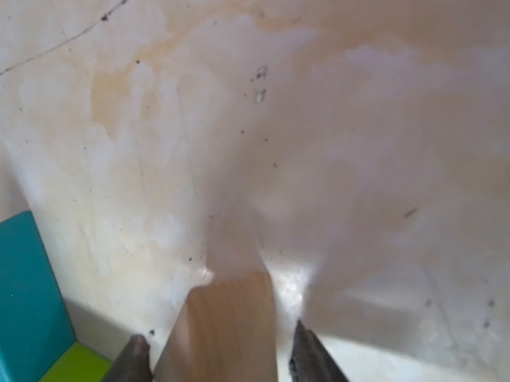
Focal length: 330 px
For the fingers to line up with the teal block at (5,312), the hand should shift 8 cm to the left.
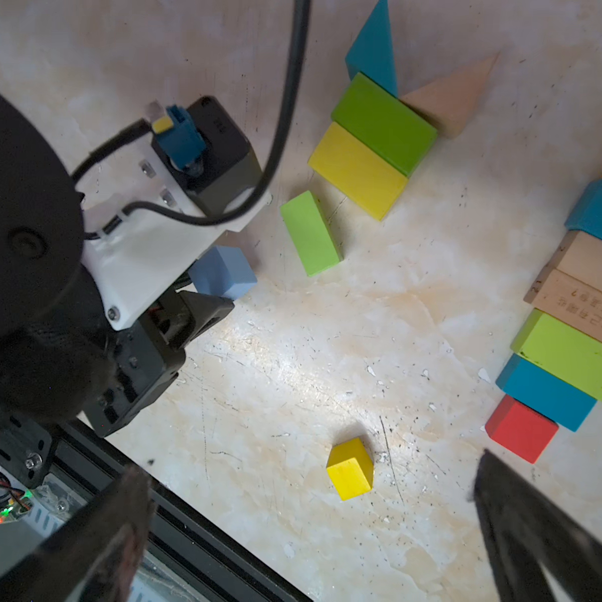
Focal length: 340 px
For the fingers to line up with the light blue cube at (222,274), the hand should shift 6 cm to the left.
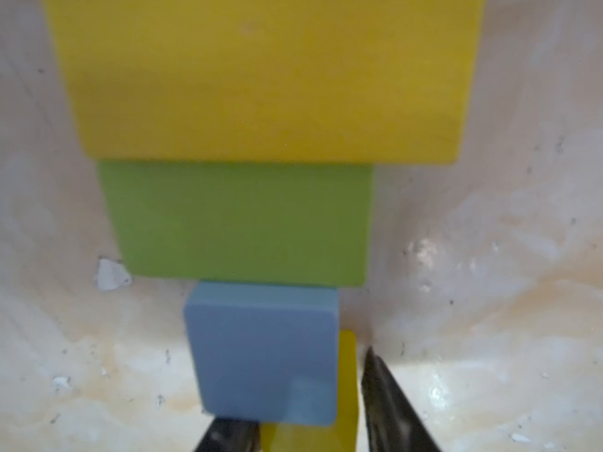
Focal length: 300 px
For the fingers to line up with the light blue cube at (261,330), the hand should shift 1 cm to the left.
